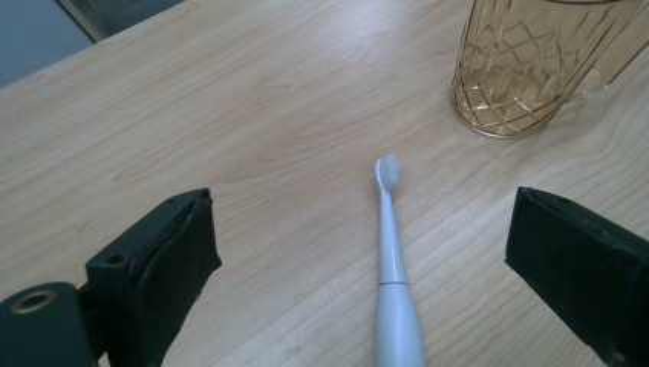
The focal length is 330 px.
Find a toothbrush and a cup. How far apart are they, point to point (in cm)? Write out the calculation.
Toothbrush: pixel (394, 276), depth ≈ 17.7 cm
Cup: pixel (538, 64), depth ≈ 17.7 cm
Offset across the image ≈ 13.7 cm
Depth offset = 17.7 - 17.7 = 0.0 cm
Straight-line distance = √(offset across the image² + depth offset²) = √(13.7² + 0.0²) = 13.7 cm
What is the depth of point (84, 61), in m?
0.331
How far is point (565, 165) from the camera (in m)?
0.212
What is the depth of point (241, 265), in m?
0.209
